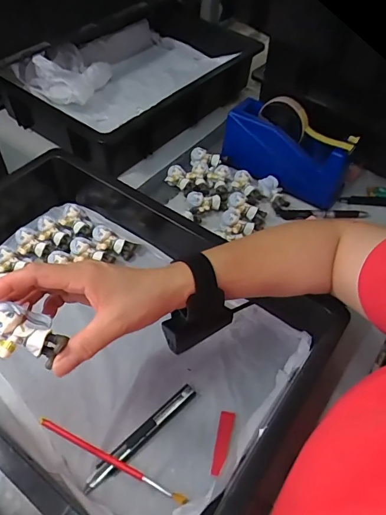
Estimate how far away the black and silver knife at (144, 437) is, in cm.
41.4
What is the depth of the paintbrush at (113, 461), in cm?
39.5
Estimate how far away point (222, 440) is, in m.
0.410
